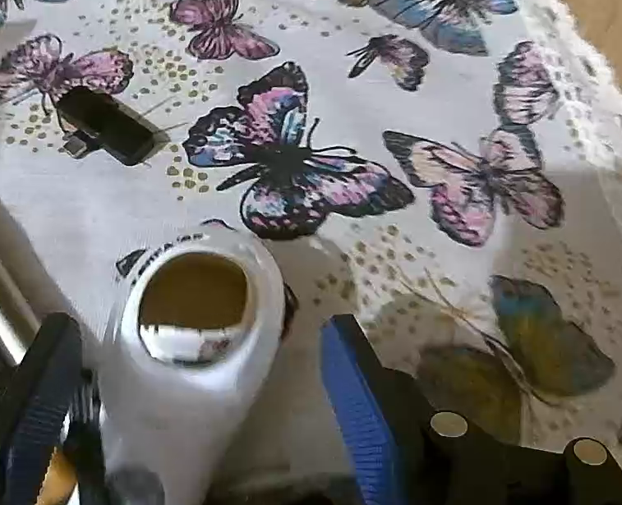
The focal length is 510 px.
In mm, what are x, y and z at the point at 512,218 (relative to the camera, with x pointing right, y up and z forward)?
(76, 11, 180)

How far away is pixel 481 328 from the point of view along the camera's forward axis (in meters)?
0.152

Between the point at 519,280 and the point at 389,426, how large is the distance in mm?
103

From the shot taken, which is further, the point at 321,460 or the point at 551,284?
the point at 551,284

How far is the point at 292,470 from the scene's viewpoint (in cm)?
12.7

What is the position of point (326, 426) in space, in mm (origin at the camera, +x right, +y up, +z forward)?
(6, -48, 135)

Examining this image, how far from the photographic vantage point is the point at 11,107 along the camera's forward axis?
17.2cm

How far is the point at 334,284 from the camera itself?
0.158m

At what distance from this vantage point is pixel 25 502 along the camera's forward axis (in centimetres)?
6.7

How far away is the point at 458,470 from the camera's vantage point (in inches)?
2.86

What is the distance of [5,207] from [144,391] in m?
0.094

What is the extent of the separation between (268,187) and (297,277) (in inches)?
1.38

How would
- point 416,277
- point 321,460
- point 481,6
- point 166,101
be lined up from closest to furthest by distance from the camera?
point 321,460
point 416,277
point 166,101
point 481,6

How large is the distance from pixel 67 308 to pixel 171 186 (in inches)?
2.15

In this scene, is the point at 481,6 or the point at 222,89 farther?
the point at 481,6

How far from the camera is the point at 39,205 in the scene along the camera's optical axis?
0.155m

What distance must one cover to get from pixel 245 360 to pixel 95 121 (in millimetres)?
114

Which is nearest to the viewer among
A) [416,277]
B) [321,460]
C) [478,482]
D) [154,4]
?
[478,482]

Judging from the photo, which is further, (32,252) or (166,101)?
(166,101)

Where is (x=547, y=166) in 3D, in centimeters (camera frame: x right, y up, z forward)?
(10.2, 3.3, 19.7)

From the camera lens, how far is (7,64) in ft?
0.603

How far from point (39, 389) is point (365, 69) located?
0.583 feet

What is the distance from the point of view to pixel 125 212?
0.522 ft
